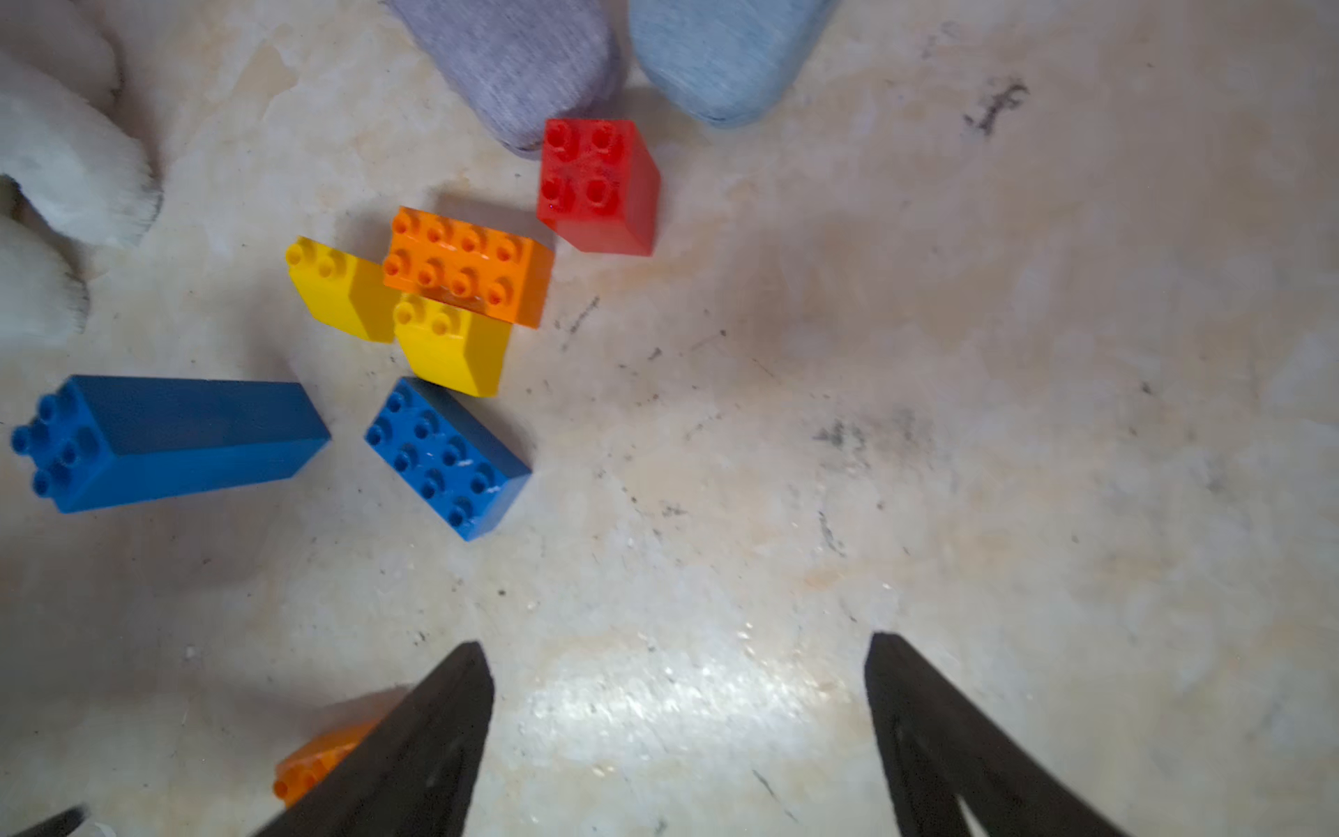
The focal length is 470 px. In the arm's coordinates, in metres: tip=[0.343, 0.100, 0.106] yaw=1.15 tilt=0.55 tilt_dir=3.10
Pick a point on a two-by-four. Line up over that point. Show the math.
Two-by-four: at (445, 456)
Spot straight below the gripper: (728, 556)
Gap right in the image ≈ -0.115 m
Gap up in the image ≈ 0.036 m
Image right, in the arm's axes = (cos(yaw), sin(yaw)) = (cos(1.15), sin(1.15)) = (0.408, 0.913)
Image up, in the arm's axes = (-sin(yaw), cos(yaw)) = (-0.913, 0.408)
Move = gap right * image right + gap up * image up = -0.115 * (0.408, 0.913) + 0.036 * (-0.913, 0.408) = (-0.080, -0.090) m
Target = tip + move = (0.343, 0.100) + (-0.080, -0.090) = (0.263, 0.010) m
Distance to move = sqrt((-0.080)^2 + (-0.090)^2) = 0.120 m
Lined up already (within 0.02 m)? 0.120 >= 0.02, so no
